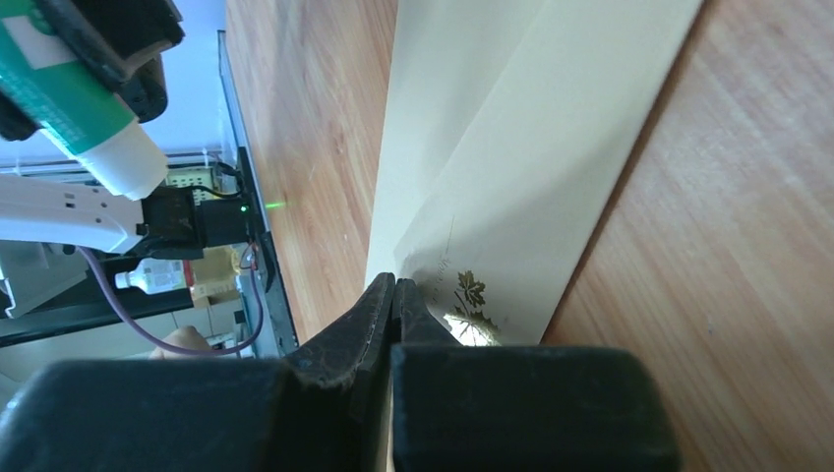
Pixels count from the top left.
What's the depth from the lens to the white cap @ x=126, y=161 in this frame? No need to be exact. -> The white cap @ x=126, y=161 sits 0.11 m from the camera.
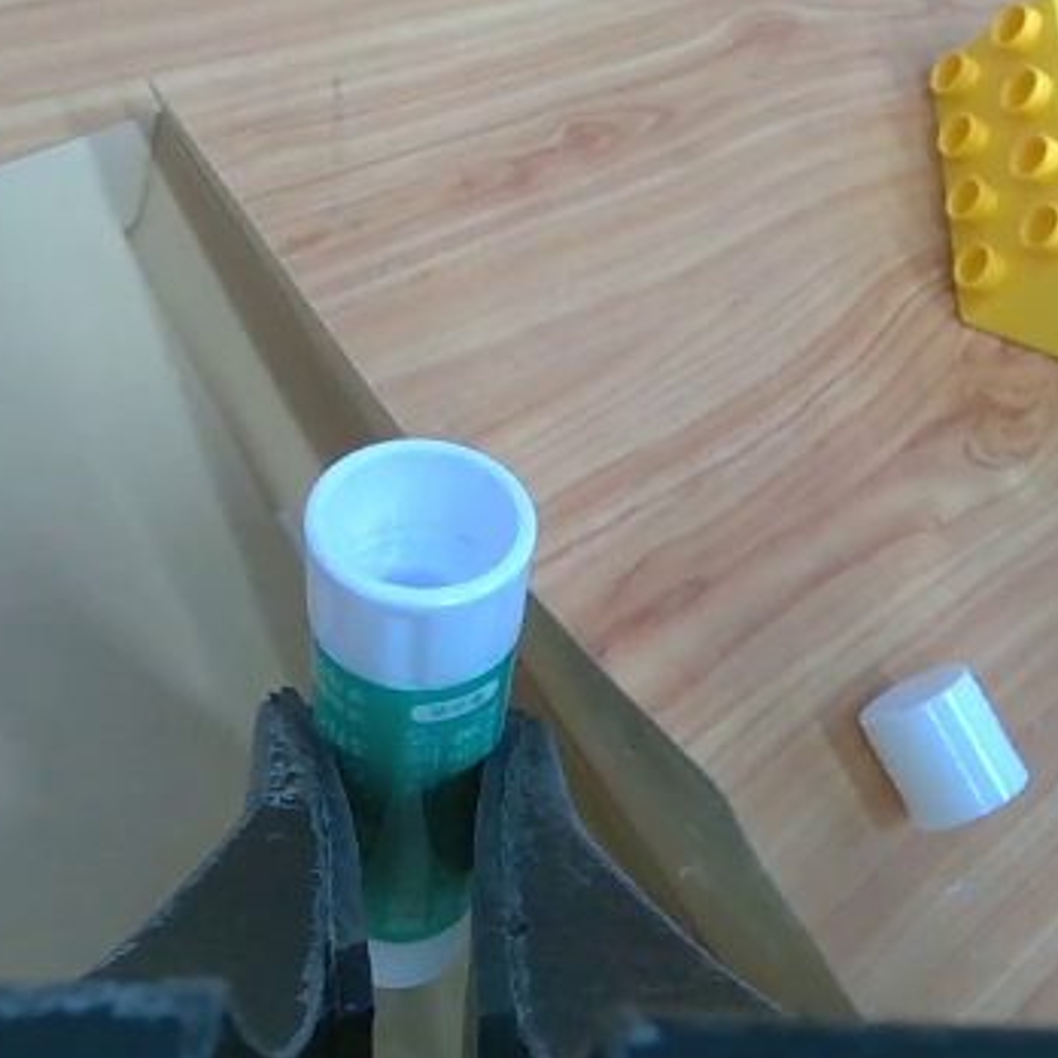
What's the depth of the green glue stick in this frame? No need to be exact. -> The green glue stick sits 0.11 m from the camera.
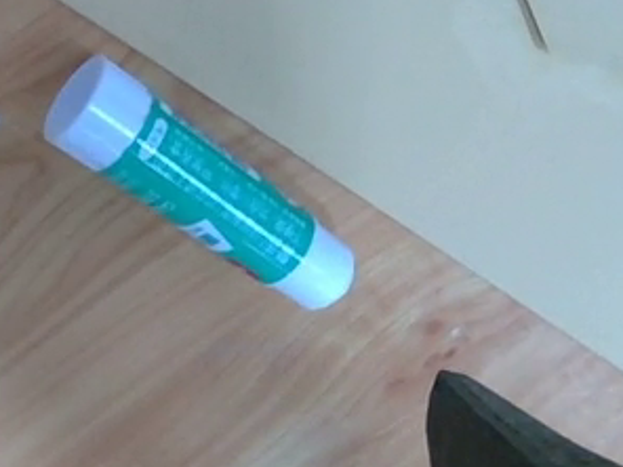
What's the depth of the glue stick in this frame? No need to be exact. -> The glue stick sits 0.17 m from the camera.
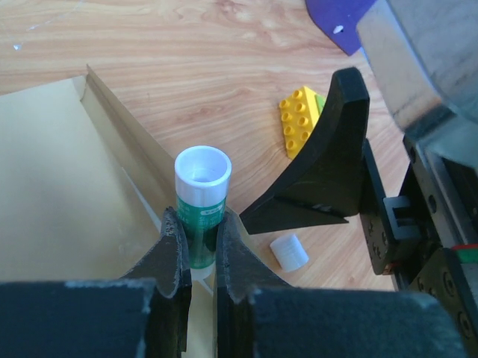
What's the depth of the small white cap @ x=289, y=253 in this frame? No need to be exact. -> The small white cap @ x=289, y=253 sits 0.22 m from the camera.
